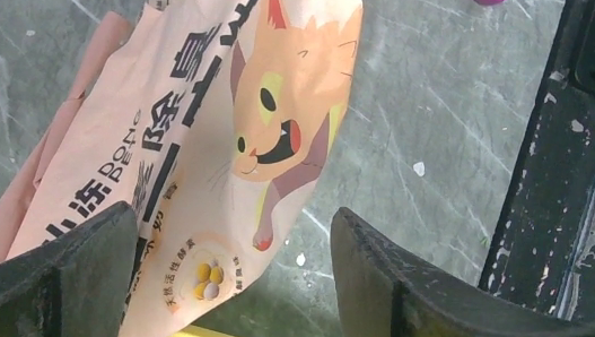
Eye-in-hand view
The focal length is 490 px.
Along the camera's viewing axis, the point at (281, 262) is 32.9 centimeters out.
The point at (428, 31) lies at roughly 35.8 centimeters from the camera.
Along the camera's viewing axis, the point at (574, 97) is 39.0 centimeters out.
